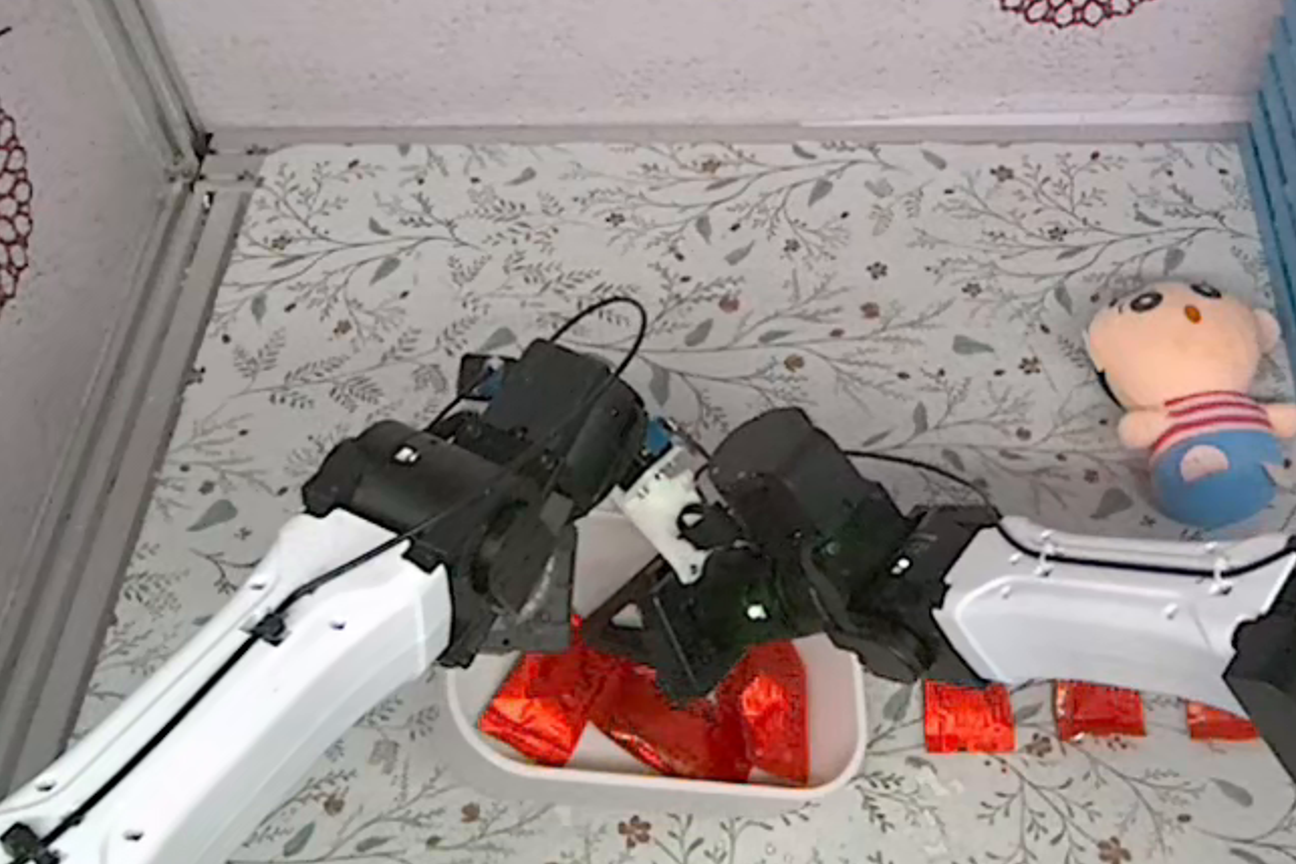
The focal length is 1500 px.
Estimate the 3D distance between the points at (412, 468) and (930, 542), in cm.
26.1
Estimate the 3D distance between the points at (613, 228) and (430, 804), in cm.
46.2
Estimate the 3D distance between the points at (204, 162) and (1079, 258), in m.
0.73
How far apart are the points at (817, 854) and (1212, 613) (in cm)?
40.0
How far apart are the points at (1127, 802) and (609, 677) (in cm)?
31.6
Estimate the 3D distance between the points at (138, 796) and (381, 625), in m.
0.10
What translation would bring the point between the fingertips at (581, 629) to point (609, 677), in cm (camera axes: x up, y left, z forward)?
-2.4, -1.9, -1.4
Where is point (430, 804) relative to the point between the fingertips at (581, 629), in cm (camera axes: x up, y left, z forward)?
-10.7, 9.2, 1.3
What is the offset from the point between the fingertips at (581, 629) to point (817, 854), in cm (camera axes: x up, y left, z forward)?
-13.0, -13.8, -0.5
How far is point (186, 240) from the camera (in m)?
1.21
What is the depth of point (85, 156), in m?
1.15
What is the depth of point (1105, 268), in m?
1.16
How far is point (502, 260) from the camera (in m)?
1.16
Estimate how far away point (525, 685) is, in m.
0.85
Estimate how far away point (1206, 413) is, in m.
0.99
